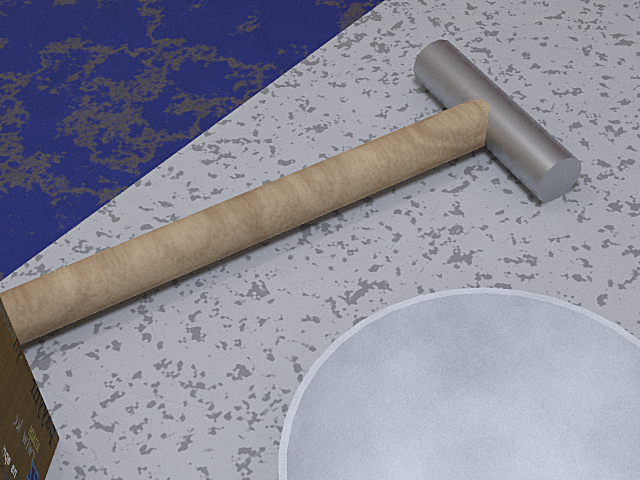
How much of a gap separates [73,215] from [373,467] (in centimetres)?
124.3

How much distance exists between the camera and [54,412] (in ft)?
1.439

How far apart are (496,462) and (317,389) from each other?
0.078 m

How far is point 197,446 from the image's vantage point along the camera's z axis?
424mm

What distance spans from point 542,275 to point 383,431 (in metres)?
0.117

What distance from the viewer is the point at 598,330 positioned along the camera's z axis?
40.9 cm

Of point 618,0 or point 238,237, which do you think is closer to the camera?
point 238,237

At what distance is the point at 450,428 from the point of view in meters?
0.420

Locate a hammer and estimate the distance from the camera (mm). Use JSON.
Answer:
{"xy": [308, 196], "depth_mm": 489}

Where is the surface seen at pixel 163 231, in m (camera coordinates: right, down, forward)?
(-0.071, -0.004, 0.472)

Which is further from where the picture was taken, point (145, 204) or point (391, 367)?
point (145, 204)

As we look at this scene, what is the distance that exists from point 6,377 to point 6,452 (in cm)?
2.8

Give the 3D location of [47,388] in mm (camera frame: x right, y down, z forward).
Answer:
(-118, 64, 447)

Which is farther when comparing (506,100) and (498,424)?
(506,100)

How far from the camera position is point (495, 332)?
16.71 inches

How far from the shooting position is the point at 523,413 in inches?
16.60

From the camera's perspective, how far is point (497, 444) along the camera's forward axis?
1.361 feet

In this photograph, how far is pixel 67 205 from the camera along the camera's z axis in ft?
5.223
